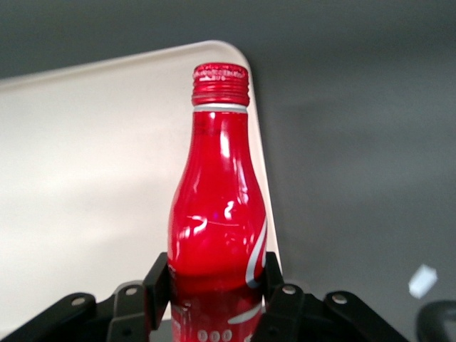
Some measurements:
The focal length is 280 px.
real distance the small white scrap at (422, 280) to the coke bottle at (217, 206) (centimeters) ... 28
